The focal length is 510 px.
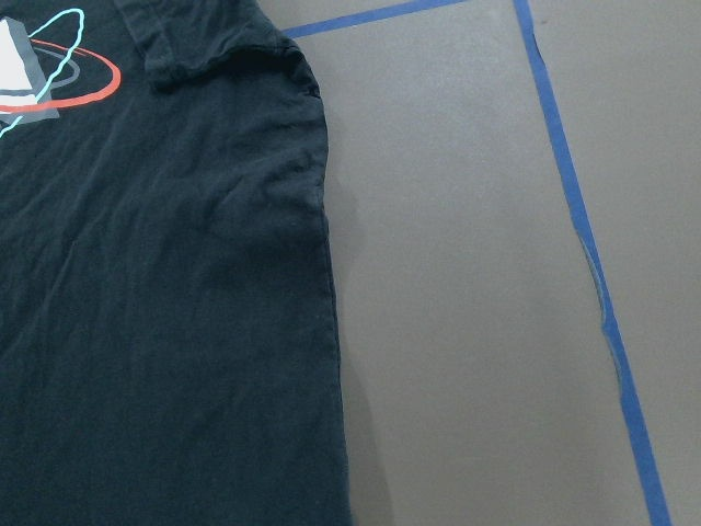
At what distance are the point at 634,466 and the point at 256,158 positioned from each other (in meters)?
0.295

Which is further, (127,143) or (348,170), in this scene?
(127,143)

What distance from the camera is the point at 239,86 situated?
374 millimetres

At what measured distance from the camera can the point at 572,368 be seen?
0.946 ft

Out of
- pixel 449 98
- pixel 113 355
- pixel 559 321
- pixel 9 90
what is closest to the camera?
pixel 559 321

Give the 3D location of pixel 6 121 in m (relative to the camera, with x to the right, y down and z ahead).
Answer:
(-0.275, -0.112, 0.401)

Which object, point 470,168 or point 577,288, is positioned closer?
point 577,288

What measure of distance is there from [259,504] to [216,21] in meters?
0.338

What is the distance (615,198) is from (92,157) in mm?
363

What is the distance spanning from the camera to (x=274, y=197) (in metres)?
0.338

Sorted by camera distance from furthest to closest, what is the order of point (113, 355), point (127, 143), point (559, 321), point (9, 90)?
point (9, 90)
point (127, 143)
point (113, 355)
point (559, 321)

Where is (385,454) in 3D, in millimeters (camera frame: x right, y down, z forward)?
(19, 111, 290)

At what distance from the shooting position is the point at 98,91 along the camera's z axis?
39.6 centimetres

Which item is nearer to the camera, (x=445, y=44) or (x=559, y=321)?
(x=559, y=321)

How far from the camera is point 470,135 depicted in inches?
13.39

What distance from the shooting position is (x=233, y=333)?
12.63 inches

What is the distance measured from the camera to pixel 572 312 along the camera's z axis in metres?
0.297

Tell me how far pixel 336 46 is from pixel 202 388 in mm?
261

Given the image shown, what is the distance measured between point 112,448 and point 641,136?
0.385 metres

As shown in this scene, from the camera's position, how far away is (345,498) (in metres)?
0.277

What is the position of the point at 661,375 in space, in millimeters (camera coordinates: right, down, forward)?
(171, 63, 280)

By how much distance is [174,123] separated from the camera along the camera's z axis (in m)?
0.374

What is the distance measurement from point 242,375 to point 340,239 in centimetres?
10.6
